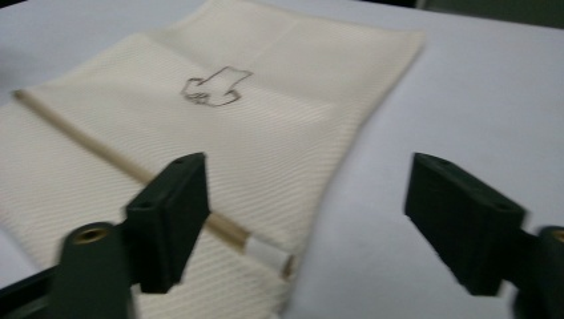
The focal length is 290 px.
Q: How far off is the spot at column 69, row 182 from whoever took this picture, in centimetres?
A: 20.3 centimeters.
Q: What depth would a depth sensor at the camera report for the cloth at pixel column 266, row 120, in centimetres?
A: 24.2 centimeters.
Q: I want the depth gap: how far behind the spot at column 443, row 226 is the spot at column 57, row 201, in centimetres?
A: 11.1 centimeters.
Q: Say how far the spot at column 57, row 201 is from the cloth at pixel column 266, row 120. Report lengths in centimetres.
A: 15.9 centimeters.
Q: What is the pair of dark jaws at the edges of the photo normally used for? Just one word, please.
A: Gripping
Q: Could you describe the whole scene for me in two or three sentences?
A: A cream-coloured textured cloth lies on a pale, flat surface, with a thin tan stick and a small outline shape in dark line on it. The stick has a white band near one end. Two dark gripper jaws reach in from the left and right in the foreground.
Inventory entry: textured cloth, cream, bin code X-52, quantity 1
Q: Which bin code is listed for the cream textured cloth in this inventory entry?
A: The bin code listed is X-52.
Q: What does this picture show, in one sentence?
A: It shows a robot gripper's view of a cream cloth on a pale surface, with a slim tan stick lying across it.
